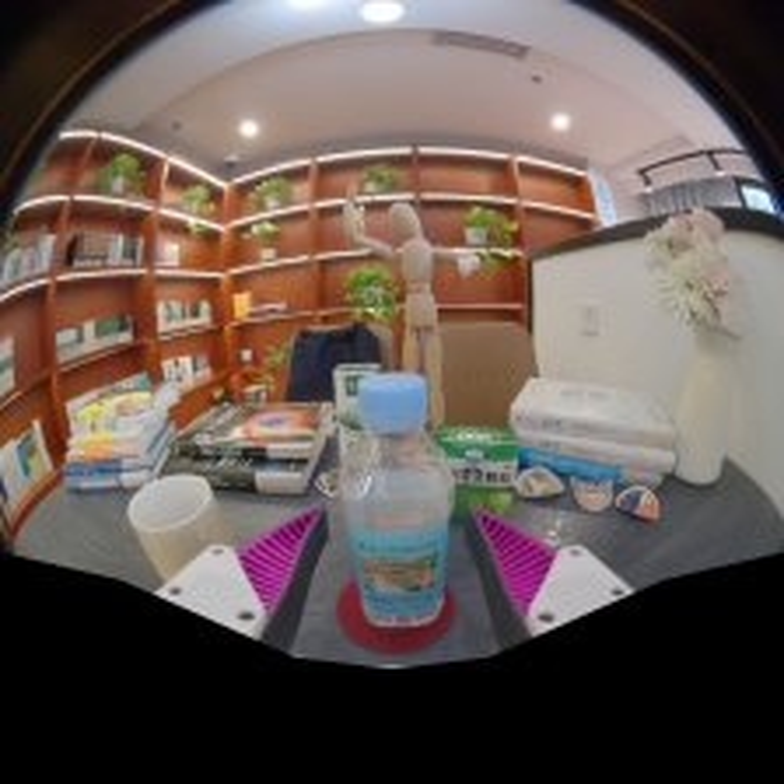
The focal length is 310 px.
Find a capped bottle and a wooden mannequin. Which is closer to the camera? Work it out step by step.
Capped bottle: at (397, 512), depth ≈ 12.8 cm
Wooden mannequin: at (414, 274), depth ≈ 31.7 cm
Comparison: 12.8 < 31.7
Answer: capped bottle
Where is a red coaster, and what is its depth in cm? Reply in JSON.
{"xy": [393, 642], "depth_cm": 15.0}
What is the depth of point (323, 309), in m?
2.18
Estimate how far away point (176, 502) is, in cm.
19.8
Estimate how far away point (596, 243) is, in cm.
62.8
